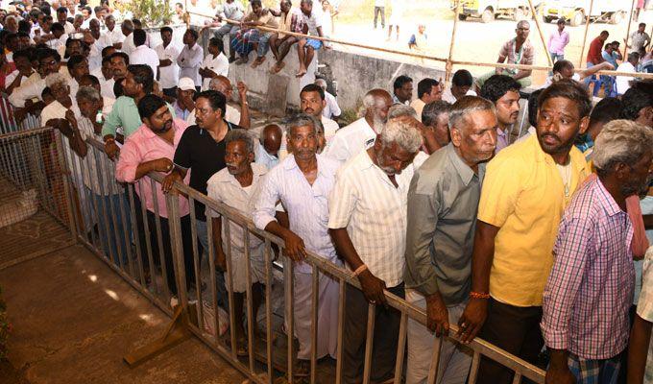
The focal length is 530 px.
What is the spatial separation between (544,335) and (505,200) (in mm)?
684

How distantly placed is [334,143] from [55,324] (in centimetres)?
286

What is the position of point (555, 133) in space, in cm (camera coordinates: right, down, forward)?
(119, -30, 279)

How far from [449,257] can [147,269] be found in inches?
142

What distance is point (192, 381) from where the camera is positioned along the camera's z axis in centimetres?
393

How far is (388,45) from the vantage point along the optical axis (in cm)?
2169

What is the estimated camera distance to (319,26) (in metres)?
12.7

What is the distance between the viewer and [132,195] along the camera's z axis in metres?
4.43

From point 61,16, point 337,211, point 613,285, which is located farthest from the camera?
point 61,16

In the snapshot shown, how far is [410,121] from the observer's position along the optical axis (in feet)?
10.7

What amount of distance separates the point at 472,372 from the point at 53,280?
4.16 metres

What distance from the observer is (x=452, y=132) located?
2.94m

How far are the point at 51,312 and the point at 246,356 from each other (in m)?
1.79

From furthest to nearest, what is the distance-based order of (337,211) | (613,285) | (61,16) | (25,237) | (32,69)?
1. (61,16)
2. (32,69)
3. (25,237)
4. (337,211)
5. (613,285)

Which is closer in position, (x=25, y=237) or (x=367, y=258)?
(x=367, y=258)

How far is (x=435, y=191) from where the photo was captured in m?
2.82

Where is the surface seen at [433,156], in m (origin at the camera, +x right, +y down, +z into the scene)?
(0.60, -0.20, 3.00)

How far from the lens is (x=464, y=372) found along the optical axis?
3.54 meters

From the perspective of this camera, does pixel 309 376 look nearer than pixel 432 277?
No

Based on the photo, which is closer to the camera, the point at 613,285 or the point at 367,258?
the point at 613,285

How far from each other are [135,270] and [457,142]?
151 inches

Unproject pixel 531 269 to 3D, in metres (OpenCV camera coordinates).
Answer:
(1.11, 0.42, 2.89)

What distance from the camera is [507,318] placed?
10.0ft
